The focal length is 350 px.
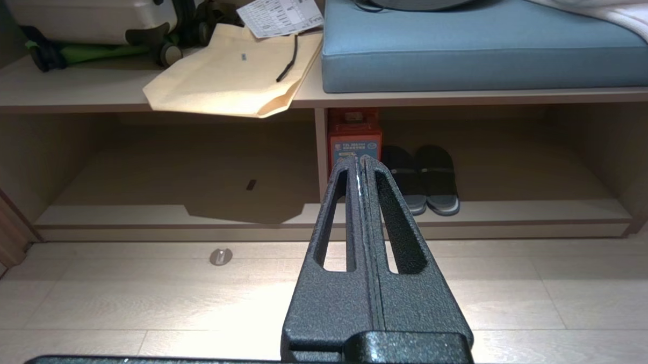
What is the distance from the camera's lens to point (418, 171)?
0.994 metres

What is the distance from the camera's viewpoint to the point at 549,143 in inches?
43.87

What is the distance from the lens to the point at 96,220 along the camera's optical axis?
945mm

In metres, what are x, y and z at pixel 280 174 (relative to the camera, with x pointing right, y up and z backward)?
(-0.128, 0.023, -1.050)

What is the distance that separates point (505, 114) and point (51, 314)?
144.8 cm

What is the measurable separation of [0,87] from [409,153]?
3.413 ft

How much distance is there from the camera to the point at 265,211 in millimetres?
947

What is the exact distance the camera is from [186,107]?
0.647m

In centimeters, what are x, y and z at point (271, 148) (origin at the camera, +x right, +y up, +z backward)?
(-17.1, 10.9, -114.6)

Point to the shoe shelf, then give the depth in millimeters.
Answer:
[521,211], 907 millimeters

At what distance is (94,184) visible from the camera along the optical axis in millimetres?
1050

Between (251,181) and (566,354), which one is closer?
(566,354)

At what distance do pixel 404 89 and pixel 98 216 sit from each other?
0.866m

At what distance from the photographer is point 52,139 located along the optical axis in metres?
0.999

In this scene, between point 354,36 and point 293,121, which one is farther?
point 293,121

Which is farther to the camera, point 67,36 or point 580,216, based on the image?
point 580,216

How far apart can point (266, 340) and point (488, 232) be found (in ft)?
2.024

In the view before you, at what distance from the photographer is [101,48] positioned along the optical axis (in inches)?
32.98
